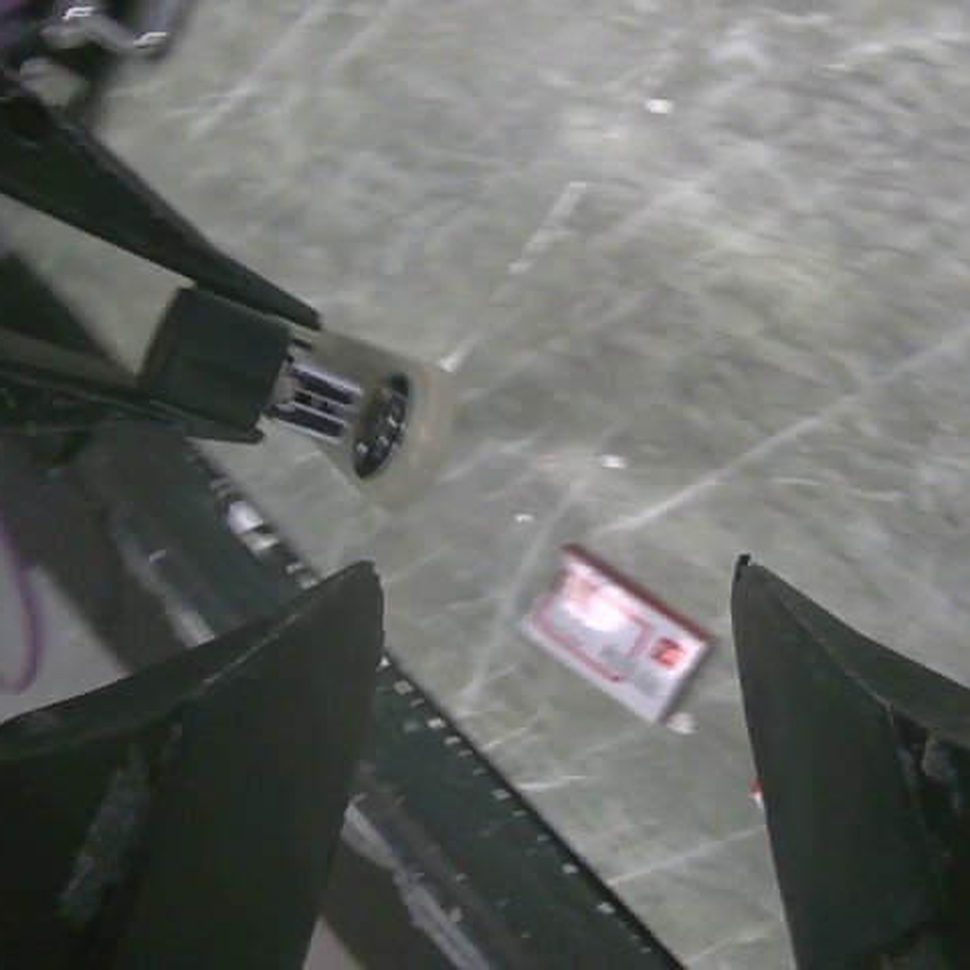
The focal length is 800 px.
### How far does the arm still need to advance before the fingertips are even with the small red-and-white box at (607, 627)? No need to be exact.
73 millimeters.

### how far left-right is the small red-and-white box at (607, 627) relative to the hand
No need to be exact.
14 millimeters right.

